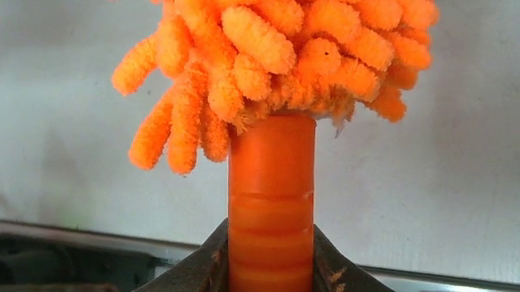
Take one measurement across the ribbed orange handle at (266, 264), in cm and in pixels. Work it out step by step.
True size ≈ 2.2 cm
Edge pixels: (229, 264), (311, 265)
Size in pixels = √((311 − 229)² + (265 − 264)²) = 82 px
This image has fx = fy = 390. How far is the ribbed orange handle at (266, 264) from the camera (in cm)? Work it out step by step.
Distance from the camera = focal length × true size ÷ size in pixels = 390 × 2.2 ÷ 82 = 10.5 cm
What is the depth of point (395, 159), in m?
0.265
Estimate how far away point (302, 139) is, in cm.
10.3
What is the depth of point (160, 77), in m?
0.331
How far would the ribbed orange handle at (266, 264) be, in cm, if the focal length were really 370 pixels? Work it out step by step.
Distance from the camera = focal length × true size ÷ size in pixels = 370 × 2.2 ÷ 82 = 9.9 cm
